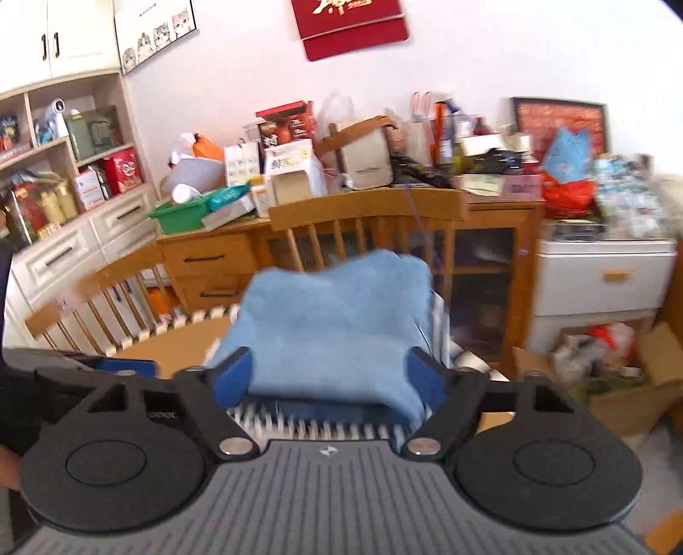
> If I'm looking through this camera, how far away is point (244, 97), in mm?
1064mm
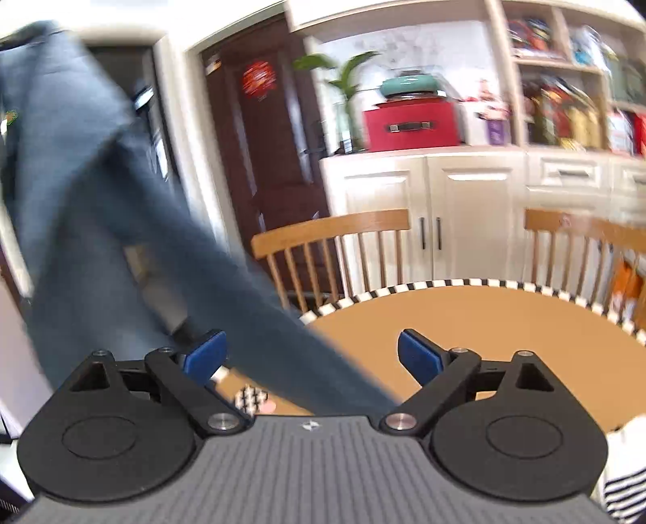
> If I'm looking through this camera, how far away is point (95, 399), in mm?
54mm
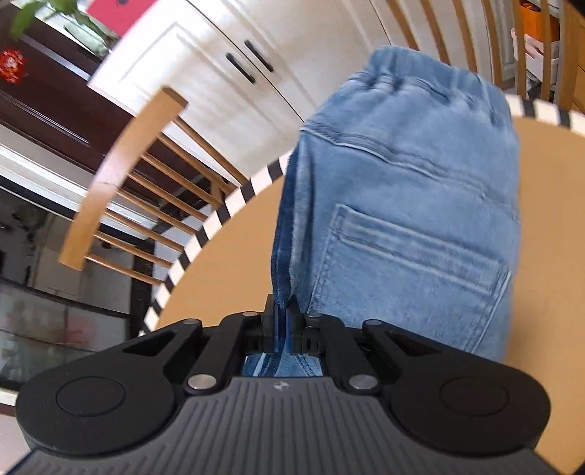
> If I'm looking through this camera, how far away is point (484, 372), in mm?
53mm
